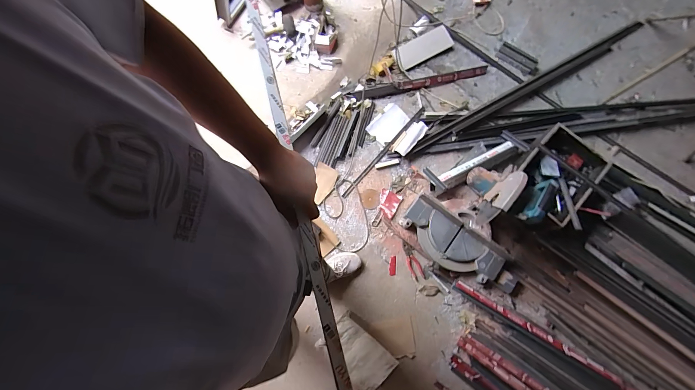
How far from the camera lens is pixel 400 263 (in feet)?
4.58

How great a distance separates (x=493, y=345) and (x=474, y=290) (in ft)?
0.80

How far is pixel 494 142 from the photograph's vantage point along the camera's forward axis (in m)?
1.51

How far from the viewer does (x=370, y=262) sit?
1.40 meters

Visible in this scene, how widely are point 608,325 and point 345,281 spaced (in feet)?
3.85

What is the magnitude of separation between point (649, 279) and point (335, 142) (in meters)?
1.53

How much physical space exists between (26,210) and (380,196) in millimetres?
1383

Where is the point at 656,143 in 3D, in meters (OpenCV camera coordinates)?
(1.638, -0.275, 1.551)

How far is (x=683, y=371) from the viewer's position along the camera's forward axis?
1.22 metres

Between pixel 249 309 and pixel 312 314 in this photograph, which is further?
pixel 312 314

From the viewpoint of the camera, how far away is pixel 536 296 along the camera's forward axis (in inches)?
52.08

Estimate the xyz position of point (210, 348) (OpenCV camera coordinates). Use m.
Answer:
(-0.109, 0.121, 0.231)

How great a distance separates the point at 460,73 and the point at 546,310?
4.165 feet

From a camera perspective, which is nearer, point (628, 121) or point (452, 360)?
point (452, 360)

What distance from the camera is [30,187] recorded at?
0.419 ft

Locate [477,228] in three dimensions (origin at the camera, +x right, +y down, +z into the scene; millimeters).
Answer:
(582, 151, 1310)

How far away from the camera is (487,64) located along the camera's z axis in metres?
1.66

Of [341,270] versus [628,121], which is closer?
[341,270]

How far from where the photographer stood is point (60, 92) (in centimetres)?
14.5

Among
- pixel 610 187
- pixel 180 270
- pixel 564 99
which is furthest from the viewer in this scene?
pixel 564 99

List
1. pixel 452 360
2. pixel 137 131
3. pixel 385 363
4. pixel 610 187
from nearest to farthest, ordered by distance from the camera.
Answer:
pixel 137 131, pixel 385 363, pixel 452 360, pixel 610 187

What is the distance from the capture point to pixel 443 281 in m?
1.39

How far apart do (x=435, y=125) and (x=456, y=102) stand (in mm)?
195
